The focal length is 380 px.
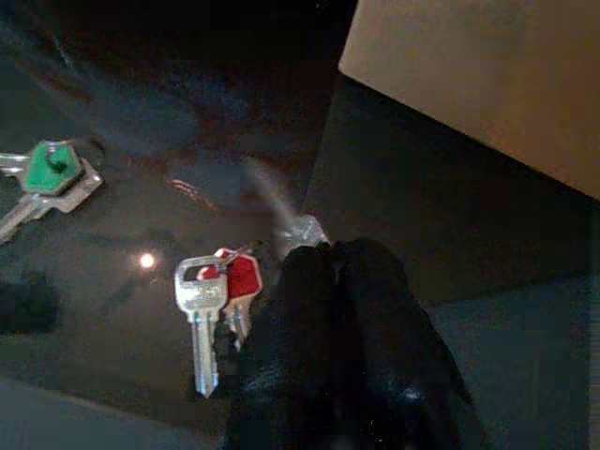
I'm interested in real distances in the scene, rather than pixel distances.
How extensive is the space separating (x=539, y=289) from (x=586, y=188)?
0.150 ft

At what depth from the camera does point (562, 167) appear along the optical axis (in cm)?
15.1

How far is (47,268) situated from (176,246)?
0.151 feet

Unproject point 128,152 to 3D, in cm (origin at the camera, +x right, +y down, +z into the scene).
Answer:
(-6.9, -2.7, 15.2)

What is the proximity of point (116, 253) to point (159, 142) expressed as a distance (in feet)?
0.16

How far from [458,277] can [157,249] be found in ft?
0.39

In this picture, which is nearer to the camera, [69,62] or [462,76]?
[462,76]

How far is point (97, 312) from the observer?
13.4 cm

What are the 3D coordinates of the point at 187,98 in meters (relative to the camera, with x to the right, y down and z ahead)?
(-0.048, -0.052, 0.163)

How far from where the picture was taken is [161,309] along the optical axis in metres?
0.14

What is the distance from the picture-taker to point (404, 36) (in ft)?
0.44

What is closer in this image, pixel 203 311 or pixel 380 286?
pixel 380 286

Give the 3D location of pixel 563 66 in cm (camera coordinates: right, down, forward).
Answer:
(8.1, -4.7, 11.6)

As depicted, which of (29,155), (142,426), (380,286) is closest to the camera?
(380,286)

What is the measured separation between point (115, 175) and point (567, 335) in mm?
188

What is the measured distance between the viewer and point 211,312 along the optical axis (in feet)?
0.43

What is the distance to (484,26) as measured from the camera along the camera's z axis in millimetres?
117

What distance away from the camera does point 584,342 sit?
148mm

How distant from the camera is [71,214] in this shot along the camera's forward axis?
143 mm

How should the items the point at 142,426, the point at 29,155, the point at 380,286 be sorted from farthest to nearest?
the point at 29,155 → the point at 142,426 → the point at 380,286

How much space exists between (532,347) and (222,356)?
0.12 meters

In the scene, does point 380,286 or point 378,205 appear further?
point 378,205

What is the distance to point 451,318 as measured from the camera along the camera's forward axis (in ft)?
0.47
